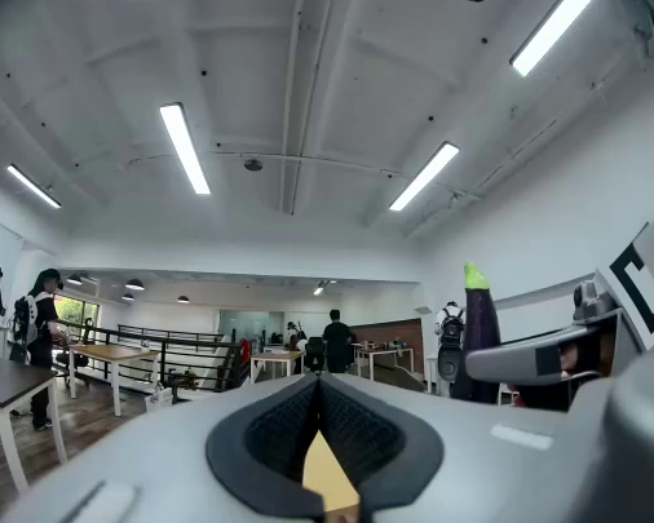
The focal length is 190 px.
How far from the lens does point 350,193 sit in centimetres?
351.7

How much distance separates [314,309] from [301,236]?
317.5 centimetres

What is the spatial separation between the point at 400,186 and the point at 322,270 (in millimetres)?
2058

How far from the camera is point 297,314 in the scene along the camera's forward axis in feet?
19.616

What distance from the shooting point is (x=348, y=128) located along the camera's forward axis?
235.3 cm

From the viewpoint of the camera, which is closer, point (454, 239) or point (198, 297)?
point (454, 239)

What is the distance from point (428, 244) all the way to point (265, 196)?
3.589m

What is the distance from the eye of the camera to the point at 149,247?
292.6 cm

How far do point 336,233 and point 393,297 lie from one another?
10.823 feet

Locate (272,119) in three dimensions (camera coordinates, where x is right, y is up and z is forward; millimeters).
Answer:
(-689, 1859, 2208)

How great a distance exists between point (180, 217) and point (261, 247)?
5.967 ft

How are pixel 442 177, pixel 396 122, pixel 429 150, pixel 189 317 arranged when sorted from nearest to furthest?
pixel 396 122, pixel 429 150, pixel 442 177, pixel 189 317

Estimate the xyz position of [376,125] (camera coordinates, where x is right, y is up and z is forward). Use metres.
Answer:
(0.656, 1.795, 2.295)

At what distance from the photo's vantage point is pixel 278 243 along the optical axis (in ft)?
11.788

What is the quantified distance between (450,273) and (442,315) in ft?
4.138

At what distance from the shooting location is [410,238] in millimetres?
4433

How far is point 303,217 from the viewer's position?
3.925m

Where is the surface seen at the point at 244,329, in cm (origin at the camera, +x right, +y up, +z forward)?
(-262.6, -216.8, 568.2)

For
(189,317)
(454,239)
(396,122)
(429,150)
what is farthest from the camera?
(189,317)

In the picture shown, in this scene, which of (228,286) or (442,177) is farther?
(228,286)

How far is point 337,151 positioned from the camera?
8.855 ft

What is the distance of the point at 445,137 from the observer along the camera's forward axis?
230.0 cm

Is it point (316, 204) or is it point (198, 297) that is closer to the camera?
point (316, 204)
